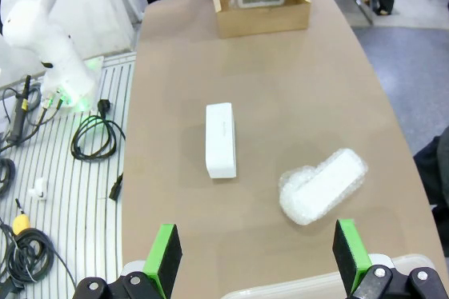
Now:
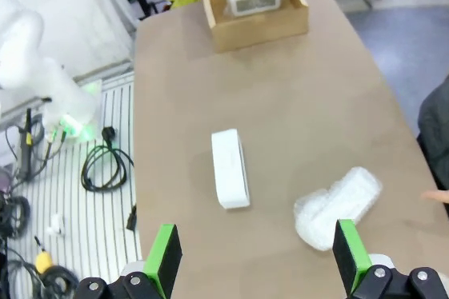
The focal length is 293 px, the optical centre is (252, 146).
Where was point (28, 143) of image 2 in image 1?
[23, 108]
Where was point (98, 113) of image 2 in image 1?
[96, 87]
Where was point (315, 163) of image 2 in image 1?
[304, 144]
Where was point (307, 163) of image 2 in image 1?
[296, 143]
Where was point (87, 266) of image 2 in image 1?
[64, 231]
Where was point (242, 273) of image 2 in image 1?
[222, 243]
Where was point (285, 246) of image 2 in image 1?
[267, 220]
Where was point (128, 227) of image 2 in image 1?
[111, 196]
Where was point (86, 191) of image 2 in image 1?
[74, 159]
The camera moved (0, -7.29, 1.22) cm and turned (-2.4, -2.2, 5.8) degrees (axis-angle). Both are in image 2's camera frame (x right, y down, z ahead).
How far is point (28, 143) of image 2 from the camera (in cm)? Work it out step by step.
In image 1: (23, 108)
Lens distortion: too large to triangulate
Depth ≈ 77.7 cm
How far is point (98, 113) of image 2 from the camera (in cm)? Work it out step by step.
In image 1: (96, 87)
Lens distortion: too large to triangulate
Depth ≈ 84.2 cm
